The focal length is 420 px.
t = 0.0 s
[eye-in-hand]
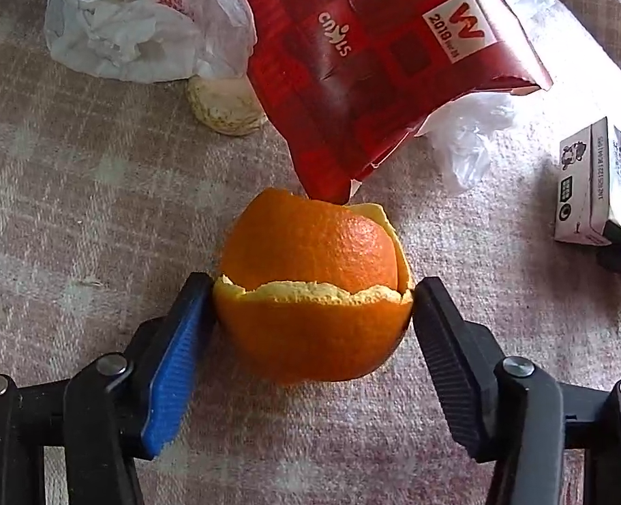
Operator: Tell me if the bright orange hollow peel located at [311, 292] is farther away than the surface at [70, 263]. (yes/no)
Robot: no
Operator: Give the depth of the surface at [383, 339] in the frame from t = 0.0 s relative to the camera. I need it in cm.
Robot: 10.4 centimeters
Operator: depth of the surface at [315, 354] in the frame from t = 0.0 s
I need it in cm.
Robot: 10.1 centimeters
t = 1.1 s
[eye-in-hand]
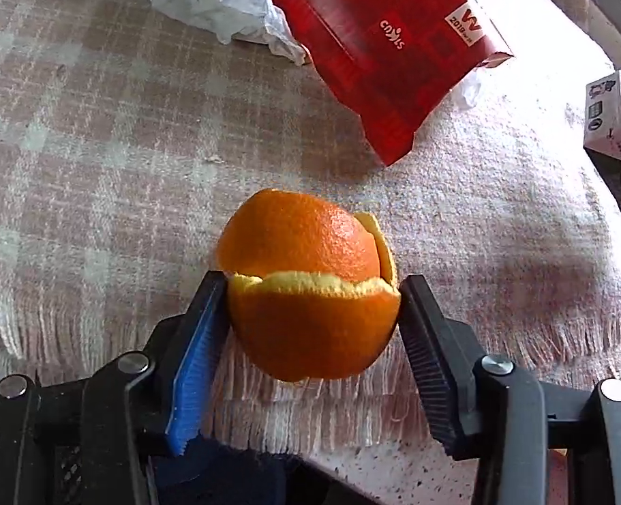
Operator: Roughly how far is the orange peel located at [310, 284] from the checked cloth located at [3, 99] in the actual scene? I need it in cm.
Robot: 16.5 centimeters
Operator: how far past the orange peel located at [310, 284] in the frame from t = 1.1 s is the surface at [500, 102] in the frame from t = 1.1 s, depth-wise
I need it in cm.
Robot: 15.7 centimeters
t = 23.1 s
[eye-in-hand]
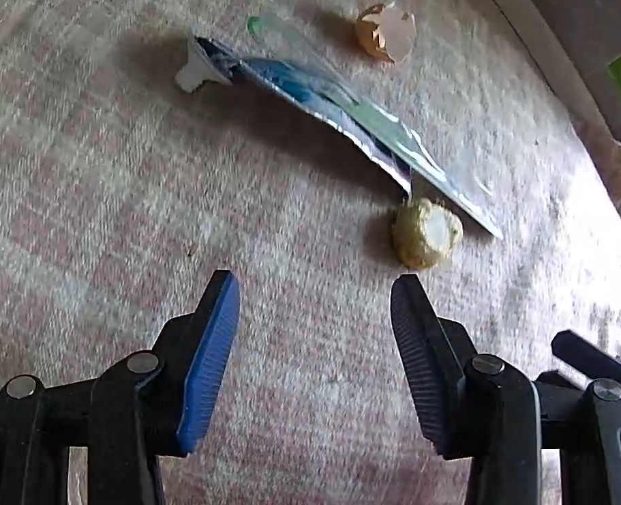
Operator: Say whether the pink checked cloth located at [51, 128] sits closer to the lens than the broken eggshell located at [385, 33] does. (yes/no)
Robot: yes
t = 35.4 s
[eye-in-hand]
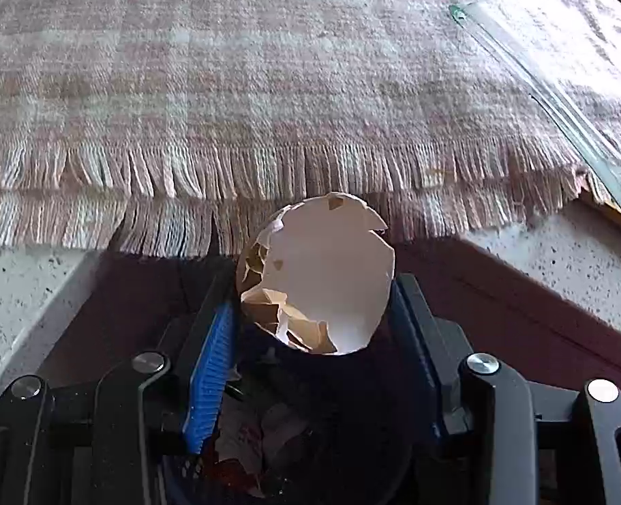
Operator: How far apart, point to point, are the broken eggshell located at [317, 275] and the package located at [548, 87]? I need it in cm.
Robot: 22.0 centimeters
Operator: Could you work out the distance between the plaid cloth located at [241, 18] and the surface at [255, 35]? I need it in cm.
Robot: 1.8 centimeters
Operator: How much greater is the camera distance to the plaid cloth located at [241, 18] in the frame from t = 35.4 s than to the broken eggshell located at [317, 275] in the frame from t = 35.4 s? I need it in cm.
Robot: 9.8 centimeters
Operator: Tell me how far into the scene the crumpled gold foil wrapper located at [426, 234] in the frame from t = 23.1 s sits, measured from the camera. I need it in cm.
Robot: 21.7 centimeters
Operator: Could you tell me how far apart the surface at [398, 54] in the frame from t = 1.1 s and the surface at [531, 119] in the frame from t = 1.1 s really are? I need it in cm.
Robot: 14.9 centimeters
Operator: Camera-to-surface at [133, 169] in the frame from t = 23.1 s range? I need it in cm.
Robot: 16.2 centimeters
